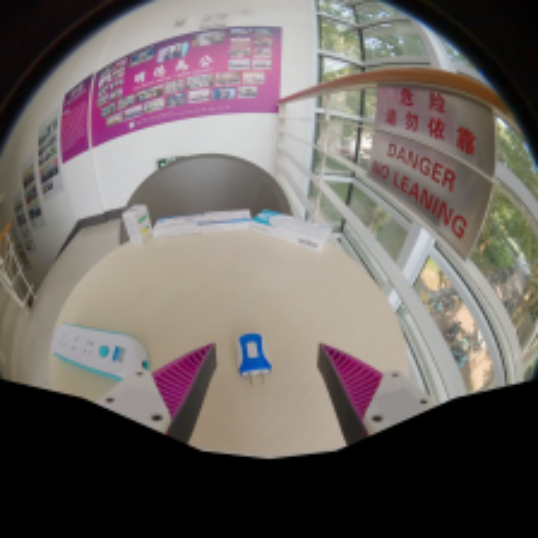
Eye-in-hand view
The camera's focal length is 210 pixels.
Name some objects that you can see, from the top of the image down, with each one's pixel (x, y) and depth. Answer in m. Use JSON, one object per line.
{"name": "gray chair", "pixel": [186, 186], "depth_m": 0.928}
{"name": "white box", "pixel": [138, 222], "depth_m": 0.367}
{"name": "white box", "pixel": [212, 222], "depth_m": 0.431}
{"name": "white box", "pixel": [176, 224], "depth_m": 0.424}
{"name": "white box", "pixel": [311, 236], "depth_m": 0.393}

